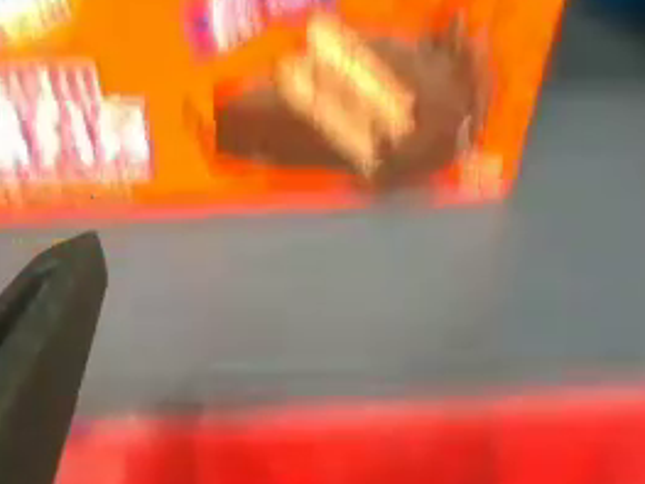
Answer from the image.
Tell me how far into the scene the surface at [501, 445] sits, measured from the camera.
Roughly 20.9 cm from the viewpoint.
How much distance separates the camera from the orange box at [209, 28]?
About 21.0 cm from the camera.
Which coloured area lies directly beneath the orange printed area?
A grey area lies directly beneath the orange printed area.
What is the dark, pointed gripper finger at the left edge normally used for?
It is normally used for grasping and holding objects.
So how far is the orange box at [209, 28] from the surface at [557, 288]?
About 12.2 cm.
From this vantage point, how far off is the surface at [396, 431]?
It's about 20.2 cm away.
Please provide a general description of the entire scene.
The photo is heavily blurred and shows a bright orange printed area at the top, with white lettering-like marks and a brown and tan picture. A plain grey band crosses the middle, and a bright red area runs along the bottom. A dark, pointed gripper finger enters from the left edge.
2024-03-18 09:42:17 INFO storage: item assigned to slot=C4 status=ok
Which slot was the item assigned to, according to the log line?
The item was assigned to slot C4.
